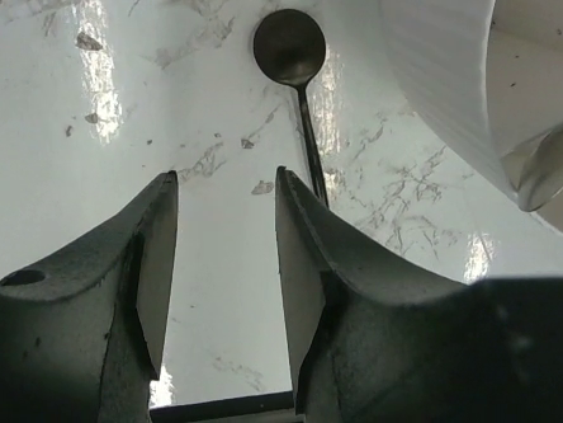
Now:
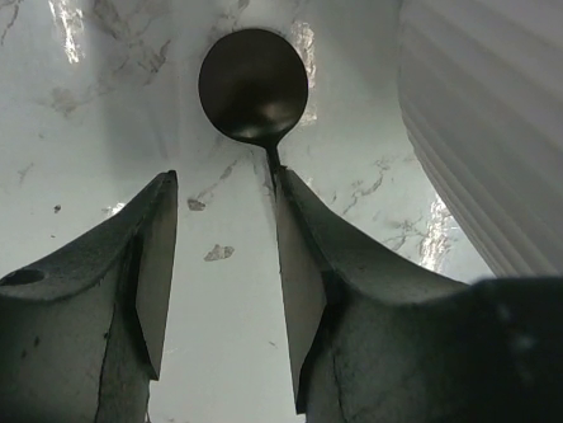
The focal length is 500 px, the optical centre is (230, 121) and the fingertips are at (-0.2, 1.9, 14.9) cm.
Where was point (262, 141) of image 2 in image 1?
[296, 86]
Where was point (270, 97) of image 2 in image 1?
[301, 57]
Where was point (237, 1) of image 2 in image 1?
out of view
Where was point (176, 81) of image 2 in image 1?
[238, 45]
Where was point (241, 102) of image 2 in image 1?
[281, 60]
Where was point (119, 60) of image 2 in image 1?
[202, 29]
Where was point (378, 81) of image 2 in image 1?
[373, 49]
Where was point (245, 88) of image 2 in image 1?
[283, 51]
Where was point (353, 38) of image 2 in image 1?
[354, 17]
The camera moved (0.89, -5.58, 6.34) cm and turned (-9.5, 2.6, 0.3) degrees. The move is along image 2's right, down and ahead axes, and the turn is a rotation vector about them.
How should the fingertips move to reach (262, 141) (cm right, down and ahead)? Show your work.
Match in image 1: (296, 86)
Lens distortion: small
Corrected for the turn = (296, 86) rotated by (9.5, -2.6, -0.3) degrees = (274, 1)
Shift in y = 1 - 141 = -140 px
Pixels from centre = 1 - 121 = -120 px
Depth = (focal length * move down - pixels from centre * move ahead) / shift = (500 * (-5.58) - (-120) * 6.34) / (-140) = (-2790 - (-760.8)) / (-140) = -2029.2 / (-140) = 14.5 cm
Right of the camera = (x - centre x) * depth / focal length = (262 - 230) * 14.5 / 500 = 0.9 cm
Down from the camera = (y - centre y) * depth / focal length = (141 - 121) * 14.5 / 500 = 0.6 cm
From the fingertips = (right, down, depth) - fingertips = (0.9, 0.6, 14.5) - (-0.2, 1.9, 14.9) = (1.1, -1.3, -0.4) cm
Would the fingertips close on that exact spot? maybe
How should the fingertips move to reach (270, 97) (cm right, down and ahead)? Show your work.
Match in image 1: (301, 57)
Lens distortion: small
Corrected for the turn = (301, 57) rotated by (9.5, -2.6, -0.3) degrees = (280, -30)
Shift in y = -30 - 97 = -127 px
Pixels from centre = -30 - 121 = -151 px
Depth = (focal length * move down - pixels from centre * move ahead) / shift = (500 * (-5.58) - (-151) * 6.34) / (-127) = (-2790 - (-957.34)) / (-127) = -1832.66 / (-127) = 14.4 cm
Right of the camera = (x - centre x) * depth / focal length = (270 - 230) * 14.4 / 500 = 1.2 cm
Down from the camera = (y - centre y) * depth / focal length = (97 - 121) * 14.4 / 500 = -0.7 cm
From the fingertips = (right, down, depth) - fingertips = (1.2, -0.7, 14.4) - (-0.2, 1.9, 14.9) = (1.4, -2.6, -0.5) cm
Would the fingertips close on that exact spot? no
